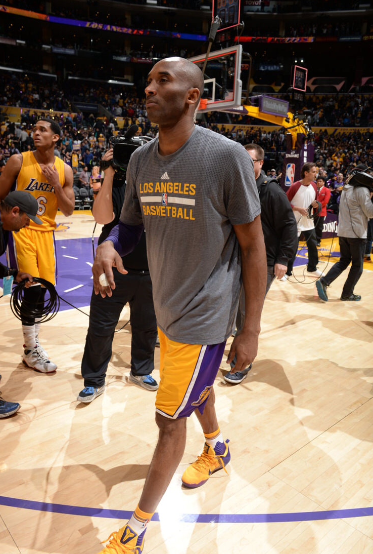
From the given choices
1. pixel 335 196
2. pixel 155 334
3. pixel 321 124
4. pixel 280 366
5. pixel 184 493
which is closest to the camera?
pixel 184 493

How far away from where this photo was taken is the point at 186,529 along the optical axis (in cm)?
194

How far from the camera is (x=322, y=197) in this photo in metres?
9.00

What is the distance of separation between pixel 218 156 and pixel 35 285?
2.24 m

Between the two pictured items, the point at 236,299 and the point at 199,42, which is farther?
the point at 199,42

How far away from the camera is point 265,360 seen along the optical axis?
3.91m

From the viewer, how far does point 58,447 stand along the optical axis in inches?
98.6

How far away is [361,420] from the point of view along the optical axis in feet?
9.78

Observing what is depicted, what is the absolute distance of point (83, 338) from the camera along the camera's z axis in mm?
4163

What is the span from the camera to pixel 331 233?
1175 cm

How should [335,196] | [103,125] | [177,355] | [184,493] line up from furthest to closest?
1. [103,125]
2. [335,196]
3. [184,493]
4. [177,355]

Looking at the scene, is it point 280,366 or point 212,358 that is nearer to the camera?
point 212,358

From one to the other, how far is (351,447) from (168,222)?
2016mm

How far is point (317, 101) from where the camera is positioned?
29541 mm

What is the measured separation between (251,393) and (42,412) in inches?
63.1

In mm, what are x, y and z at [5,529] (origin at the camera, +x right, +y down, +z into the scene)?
(-848, 1182, 1904)

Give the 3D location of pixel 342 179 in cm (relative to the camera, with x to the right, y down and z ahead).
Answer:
(585, -364, 1521)

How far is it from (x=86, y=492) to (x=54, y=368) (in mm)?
1442

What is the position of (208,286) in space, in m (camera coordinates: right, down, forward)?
(0.09, 0.04, 1.62)

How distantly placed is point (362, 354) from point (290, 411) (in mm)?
1546

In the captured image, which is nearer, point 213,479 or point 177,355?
point 177,355

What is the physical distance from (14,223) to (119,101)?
27.3 meters

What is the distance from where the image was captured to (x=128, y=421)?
2.79 metres
